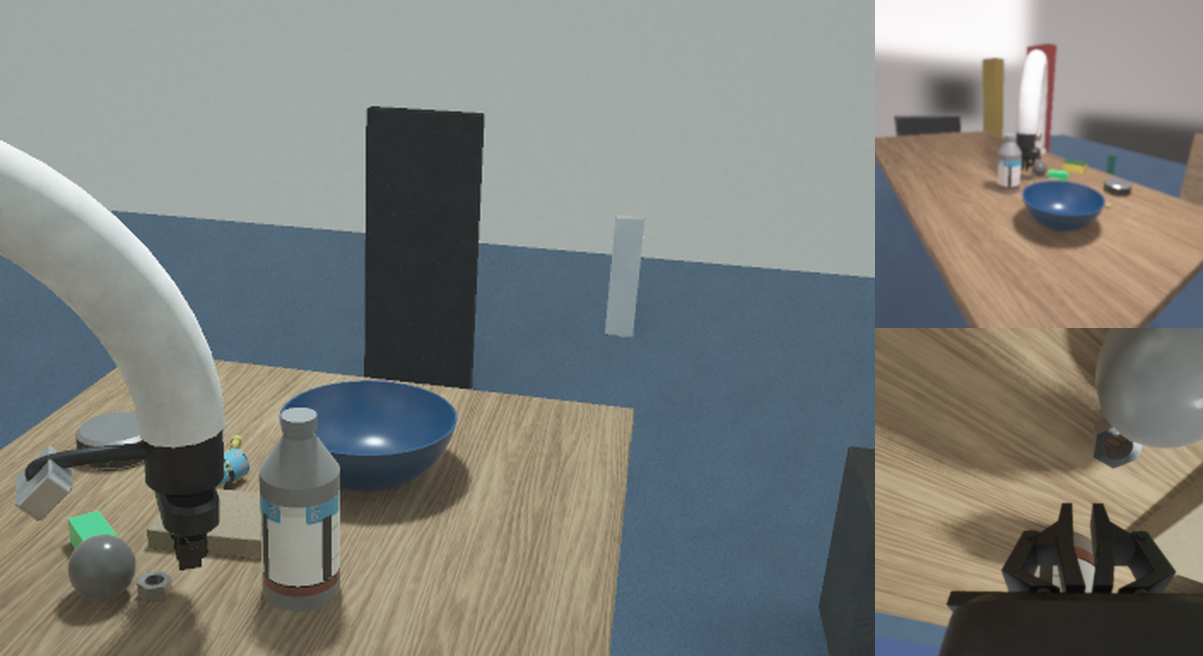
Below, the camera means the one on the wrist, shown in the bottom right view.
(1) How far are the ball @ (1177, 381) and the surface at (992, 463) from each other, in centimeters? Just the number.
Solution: 11.9
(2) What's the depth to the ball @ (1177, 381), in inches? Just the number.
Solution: 2.6
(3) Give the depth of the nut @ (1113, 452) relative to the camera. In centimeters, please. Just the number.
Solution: 13.8
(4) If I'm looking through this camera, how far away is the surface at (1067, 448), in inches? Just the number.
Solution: 5.8
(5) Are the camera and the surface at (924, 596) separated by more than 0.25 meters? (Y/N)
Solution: Y
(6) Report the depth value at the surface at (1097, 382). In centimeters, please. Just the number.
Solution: 8.9
